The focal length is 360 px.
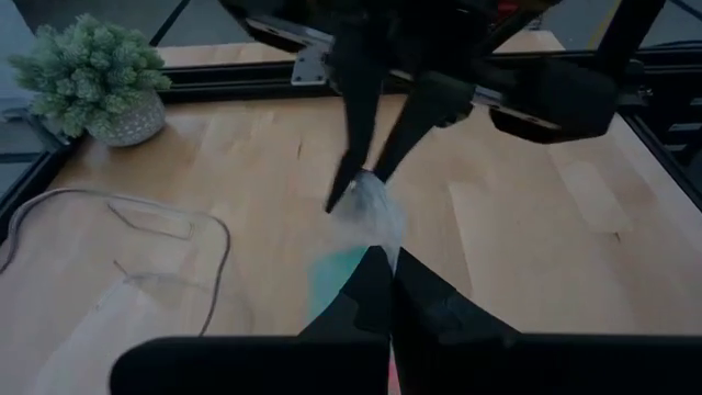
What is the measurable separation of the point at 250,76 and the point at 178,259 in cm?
31.2

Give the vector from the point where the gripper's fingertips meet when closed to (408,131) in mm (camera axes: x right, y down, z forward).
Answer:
(17, -53, 64)

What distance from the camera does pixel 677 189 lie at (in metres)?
0.381

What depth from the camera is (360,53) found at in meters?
0.165

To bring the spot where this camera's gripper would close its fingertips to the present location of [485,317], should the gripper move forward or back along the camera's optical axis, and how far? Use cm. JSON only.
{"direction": "back", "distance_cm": 4.6}

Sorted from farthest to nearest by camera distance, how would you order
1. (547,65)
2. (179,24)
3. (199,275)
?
1. (179,24)
2. (199,275)
3. (547,65)

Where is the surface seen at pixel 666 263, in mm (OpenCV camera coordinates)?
(288, 58, 323)

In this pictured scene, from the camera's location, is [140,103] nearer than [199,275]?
No

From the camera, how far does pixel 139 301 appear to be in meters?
0.321

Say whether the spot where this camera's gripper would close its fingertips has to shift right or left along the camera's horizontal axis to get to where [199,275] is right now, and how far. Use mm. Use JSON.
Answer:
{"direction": "left", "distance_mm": 156}

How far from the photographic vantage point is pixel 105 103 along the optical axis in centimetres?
39.0

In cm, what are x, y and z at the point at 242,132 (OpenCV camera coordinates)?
(-14.8, -9.2, 47.5)

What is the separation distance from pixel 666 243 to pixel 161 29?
3013mm

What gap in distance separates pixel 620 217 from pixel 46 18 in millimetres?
3767

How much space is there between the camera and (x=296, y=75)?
1.696 feet

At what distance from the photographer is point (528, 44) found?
58.9 centimetres

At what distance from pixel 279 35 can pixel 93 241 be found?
321 millimetres

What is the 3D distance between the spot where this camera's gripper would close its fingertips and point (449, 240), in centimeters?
25.6

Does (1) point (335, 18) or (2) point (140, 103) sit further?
(2) point (140, 103)

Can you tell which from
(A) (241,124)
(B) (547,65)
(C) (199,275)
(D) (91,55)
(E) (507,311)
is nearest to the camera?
(B) (547,65)

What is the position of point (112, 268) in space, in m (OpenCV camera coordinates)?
(-0.237, 0.066, 0.345)

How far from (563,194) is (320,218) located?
0.864 feet

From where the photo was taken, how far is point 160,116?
0.466 metres

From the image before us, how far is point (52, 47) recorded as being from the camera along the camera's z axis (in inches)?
14.31

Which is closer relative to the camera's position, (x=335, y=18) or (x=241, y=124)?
(x=335, y=18)

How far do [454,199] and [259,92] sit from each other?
0.321 m

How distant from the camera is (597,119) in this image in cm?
16.0
